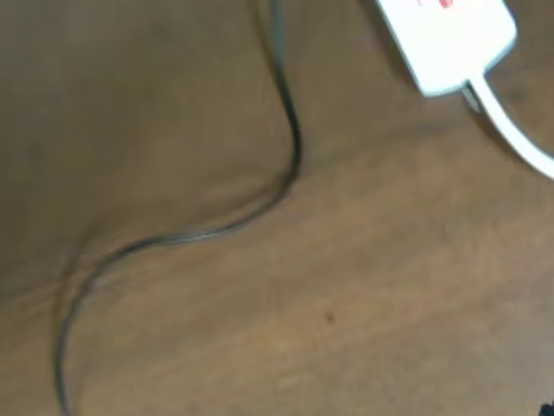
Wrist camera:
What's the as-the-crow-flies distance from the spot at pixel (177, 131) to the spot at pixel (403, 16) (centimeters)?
roughly 16.9 centimeters
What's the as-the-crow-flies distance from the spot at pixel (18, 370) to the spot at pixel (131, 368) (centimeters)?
roughly 8.6 centimeters
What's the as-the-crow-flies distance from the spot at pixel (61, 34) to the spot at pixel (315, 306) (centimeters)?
roughly 28.6 centimeters
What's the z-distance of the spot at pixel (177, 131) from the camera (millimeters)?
I'd estimate 437 millimeters.
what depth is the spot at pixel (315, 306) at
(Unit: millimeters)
About 395 millimeters from the camera.
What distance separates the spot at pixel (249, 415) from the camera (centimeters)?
Roughly 39.4 centimeters from the viewpoint.
